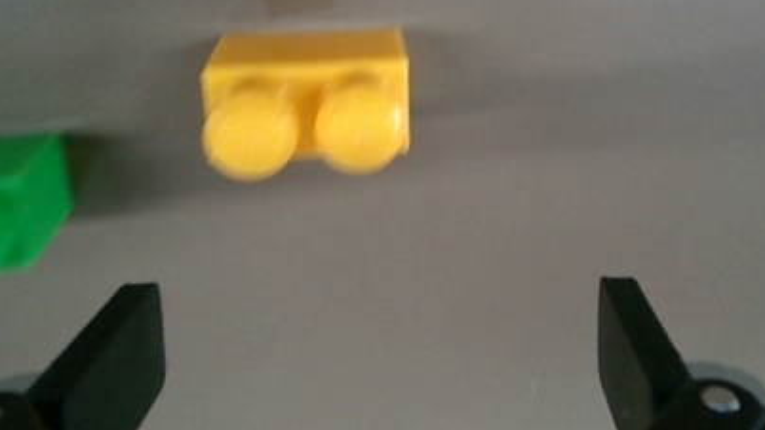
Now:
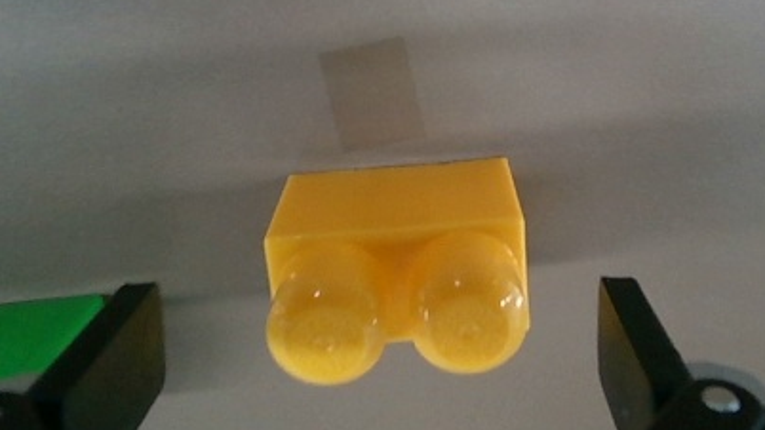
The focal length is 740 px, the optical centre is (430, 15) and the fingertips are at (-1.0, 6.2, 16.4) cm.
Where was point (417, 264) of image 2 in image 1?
[323, 94]
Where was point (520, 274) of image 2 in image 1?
[403, 100]
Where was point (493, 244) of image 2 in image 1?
[383, 80]
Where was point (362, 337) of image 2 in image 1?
[278, 141]
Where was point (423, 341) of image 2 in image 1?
[325, 147]
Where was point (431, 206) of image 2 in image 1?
[336, 55]
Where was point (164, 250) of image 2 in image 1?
[113, 94]
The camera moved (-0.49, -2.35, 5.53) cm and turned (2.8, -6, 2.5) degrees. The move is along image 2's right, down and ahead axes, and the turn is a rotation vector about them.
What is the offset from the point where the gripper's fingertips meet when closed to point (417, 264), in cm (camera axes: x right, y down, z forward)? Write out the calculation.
In image 1: (323, 94)
Lens distortion: small
Corrected for the turn = (323, 94) rotated by (-2.8, 6, -2.5) degrees = (405, 133)
Parallax in y = 133 − 264 = -131 px
Pixels from centre = 133 − 15 = 118 px
Depth = (focal length × move down − pixels from centre × move ahead) ÷ parallax = (740 × (-2.35) − 118 × 5.53) ÷ (-131) = (-1739 − 652.54) ÷ (-131) = -2391.54 ÷ (-131) = 18.3 cm
Right of the camera = (x − centre x) × depth ÷ focal length = (417 − 430) × 18.3 ÷ 740 = -0.3 cm
Down from the camera = (y − centre y) × depth ÷ focal length = (264 − 15) × 18.3 ÷ 740 = 6.2 cm
Offset = (right, down, depth) − fingertips = (-0.3, 6.2, 18.3) − (-1.0, 6.2, 16.4) = (0.7, 0.0, 1.9) cm
Between the fingers? no
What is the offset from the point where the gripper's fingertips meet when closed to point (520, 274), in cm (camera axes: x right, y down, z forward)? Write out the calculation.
In image 1: (403, 100)
Lens distortion: small
Corrected for the turn = (403, 100) rotated by (-2.8, 6, -2.5) degrees = (485, 137)
Parallax in y = 137 − 274 = -137 px
Pixels from centre = 137 − 15 = 122 px
Depth = (focal length × move down − pixels from centre × move ahead) ÷ parallax = (740 × (-2.35) − 122 × 5.53) ÷ (-137) = (-1739 − 674.66) ÷ (-137) = -2413.66 ÷ (-137) = 17.6 cm
Right of the camera = (x − centre x) × depth ÷ focal length = (520 − 430) × 17.6 ÷ 740 = 2.1 cm
Down from the camera = (y − centre y) × depth ÷ focal length = (274 − 15) × 17.6 ÷ 740 = 6.2 cm
Offset = (right, down, depth) − fingertips = (2.1, 6.2, 17.6) − (-1.0, 6.2, 16.4) = (3.1, 0.0, 1.2) cm
Between the fingers? maybe
